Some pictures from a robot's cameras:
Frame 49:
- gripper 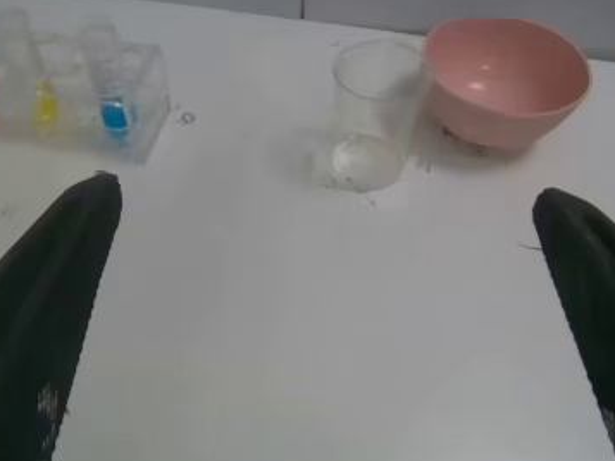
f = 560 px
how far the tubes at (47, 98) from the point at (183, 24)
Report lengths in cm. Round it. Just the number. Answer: 21
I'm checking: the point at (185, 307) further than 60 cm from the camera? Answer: no
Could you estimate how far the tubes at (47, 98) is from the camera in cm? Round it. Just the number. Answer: 49
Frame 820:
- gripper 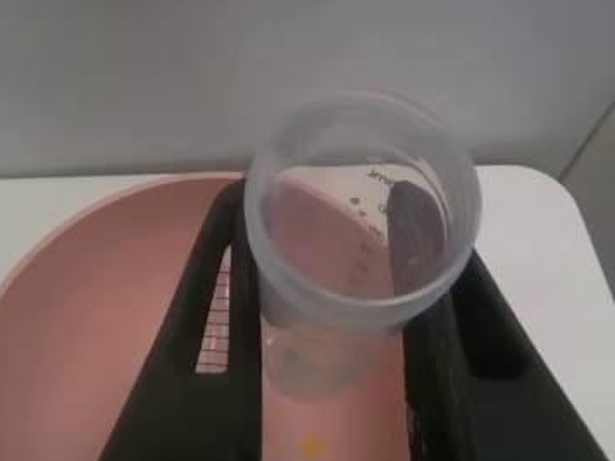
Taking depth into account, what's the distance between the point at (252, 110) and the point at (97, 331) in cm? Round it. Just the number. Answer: 12
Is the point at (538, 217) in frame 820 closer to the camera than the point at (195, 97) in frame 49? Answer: yes
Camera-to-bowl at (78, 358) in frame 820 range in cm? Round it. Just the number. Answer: 20
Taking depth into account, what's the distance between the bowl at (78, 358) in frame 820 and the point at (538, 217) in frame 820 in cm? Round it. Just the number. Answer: 23
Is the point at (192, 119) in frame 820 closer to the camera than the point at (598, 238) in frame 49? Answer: no
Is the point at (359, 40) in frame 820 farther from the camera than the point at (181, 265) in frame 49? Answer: no
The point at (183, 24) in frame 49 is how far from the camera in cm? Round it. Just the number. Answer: 64
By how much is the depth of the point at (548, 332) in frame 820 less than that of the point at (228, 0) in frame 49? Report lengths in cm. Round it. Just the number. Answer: 39
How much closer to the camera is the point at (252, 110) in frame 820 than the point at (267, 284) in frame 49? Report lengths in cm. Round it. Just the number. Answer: 18
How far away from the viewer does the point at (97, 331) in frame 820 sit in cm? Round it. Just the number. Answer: 21
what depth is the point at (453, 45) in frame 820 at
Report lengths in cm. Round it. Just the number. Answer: 24
